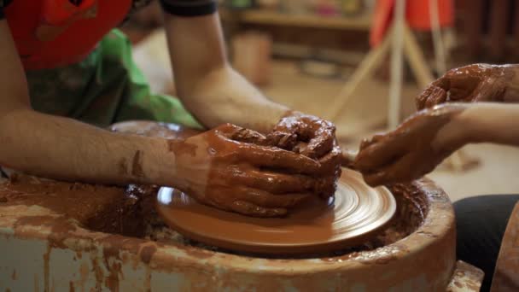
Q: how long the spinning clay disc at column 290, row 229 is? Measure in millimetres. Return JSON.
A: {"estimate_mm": 280}
